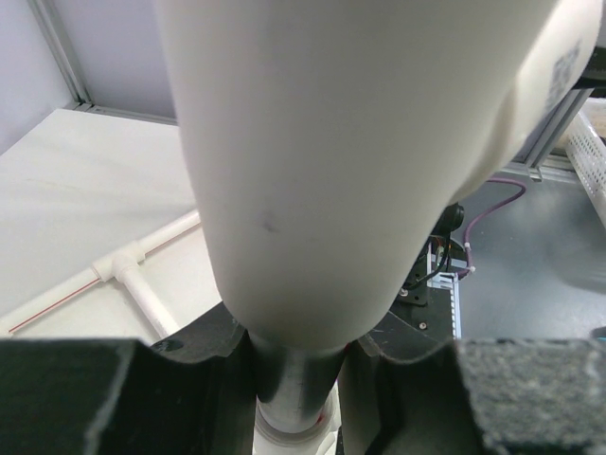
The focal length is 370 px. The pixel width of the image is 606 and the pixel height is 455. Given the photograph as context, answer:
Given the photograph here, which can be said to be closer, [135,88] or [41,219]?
[41,219]

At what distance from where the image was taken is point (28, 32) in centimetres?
74.9

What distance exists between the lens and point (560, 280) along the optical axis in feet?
1.884

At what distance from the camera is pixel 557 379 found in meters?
0.032

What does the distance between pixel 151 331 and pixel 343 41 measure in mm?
531

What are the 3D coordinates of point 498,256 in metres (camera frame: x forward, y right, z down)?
(0.604, 0.316, 0.043)

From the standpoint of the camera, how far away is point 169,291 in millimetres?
544

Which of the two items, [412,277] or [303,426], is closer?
[303,426]

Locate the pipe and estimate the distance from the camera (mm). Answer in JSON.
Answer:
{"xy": [294, 379], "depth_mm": 99}

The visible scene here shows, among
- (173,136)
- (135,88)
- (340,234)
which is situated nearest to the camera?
(340,234)

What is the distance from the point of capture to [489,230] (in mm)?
639

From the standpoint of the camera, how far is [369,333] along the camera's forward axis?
8.5 centimetres

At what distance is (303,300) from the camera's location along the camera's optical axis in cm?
7.1

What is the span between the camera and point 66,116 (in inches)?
32.18

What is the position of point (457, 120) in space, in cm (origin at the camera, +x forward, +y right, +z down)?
(5.0, 2.1, -1.5)

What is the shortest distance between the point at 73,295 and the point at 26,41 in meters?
0.574

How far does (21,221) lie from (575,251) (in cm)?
93.2

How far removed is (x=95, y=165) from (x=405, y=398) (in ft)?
2.652
